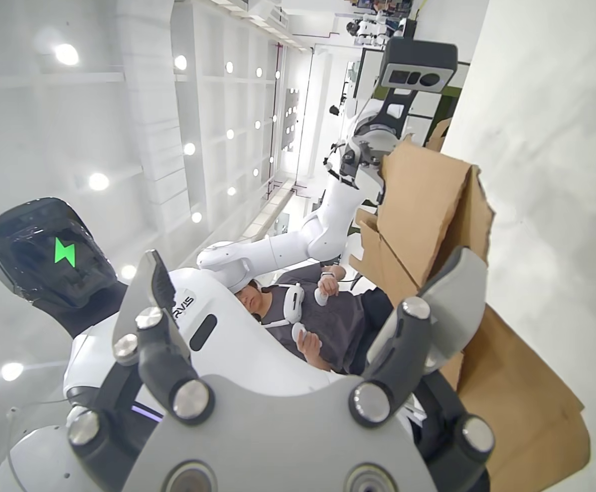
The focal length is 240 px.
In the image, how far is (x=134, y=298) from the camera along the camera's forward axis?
93mm

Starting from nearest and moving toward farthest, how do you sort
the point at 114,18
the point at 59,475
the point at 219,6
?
1. the point at 59,475
2. the point at 114,18
3. the point at 219,6

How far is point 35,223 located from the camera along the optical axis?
1.244ft

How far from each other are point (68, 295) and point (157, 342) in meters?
0.494

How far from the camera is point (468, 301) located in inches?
3.26

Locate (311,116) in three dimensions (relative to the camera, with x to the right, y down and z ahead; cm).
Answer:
(37.5, -381.1, 679.9)

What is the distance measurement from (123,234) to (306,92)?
6.101 m

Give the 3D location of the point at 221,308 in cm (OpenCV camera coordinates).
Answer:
(-14.7, 11.8, 45.0)

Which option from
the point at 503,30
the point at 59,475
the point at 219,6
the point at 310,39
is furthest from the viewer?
the point at 310,39

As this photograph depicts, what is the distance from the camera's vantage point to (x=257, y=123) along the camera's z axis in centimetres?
696.3

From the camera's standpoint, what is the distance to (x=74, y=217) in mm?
436

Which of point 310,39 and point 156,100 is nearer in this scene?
point 156,100

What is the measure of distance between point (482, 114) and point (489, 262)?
27.1 centimetres

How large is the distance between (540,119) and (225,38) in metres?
6.905

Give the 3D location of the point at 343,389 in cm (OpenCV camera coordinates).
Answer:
(1.2, 3.7, 6.2)

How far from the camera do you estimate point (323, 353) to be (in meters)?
0.981

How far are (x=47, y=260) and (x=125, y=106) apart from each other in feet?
16.704

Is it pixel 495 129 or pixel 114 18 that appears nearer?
pixel 495 129

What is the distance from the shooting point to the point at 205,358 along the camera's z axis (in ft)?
1.259

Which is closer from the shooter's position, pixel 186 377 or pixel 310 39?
pixel 186 377

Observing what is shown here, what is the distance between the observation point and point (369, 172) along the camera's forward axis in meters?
0.253

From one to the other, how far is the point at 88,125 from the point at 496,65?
5146 mm

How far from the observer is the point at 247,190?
7.290 meters
